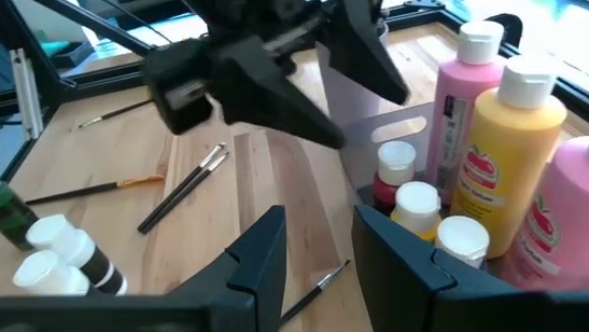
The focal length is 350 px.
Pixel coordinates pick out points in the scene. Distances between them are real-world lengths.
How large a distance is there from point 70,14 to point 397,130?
1.783 feet

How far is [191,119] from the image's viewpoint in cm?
20.6

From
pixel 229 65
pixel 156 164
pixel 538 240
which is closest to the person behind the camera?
pixel 229 65

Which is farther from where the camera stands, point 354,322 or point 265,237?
point 354,322

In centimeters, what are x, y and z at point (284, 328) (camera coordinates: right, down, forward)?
(-0.8, 12.7, 27.6)

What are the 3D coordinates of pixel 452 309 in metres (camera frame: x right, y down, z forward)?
(0.024, 0.022, 0.053)

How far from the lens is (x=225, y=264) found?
67 mm

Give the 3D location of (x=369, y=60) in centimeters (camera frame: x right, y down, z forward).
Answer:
(4.7, -6.5, 21.4)

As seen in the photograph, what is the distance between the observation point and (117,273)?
0.312 m

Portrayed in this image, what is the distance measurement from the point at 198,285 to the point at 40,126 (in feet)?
2.124

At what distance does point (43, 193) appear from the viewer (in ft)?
1.450

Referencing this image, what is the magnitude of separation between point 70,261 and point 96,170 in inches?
9.09

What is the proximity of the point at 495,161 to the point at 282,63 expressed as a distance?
15.2 centimetres

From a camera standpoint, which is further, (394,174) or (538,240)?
(394,174)

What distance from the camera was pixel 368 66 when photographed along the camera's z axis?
217 millimetres

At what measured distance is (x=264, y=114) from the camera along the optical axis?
209 millimetres

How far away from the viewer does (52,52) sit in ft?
9.680

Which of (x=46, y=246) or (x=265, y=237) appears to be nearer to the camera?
(x=265, y=237)

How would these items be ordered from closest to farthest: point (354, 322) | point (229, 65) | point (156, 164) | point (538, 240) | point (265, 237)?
point (265, 237)
point (229, 65)
point (538, 240)
point (354, 322)
point (156, 164)

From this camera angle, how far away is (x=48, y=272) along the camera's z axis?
22.5 centimetres

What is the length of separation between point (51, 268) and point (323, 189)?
249 mm

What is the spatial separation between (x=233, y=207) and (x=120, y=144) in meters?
0.233

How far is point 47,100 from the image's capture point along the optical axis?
610 millimetres
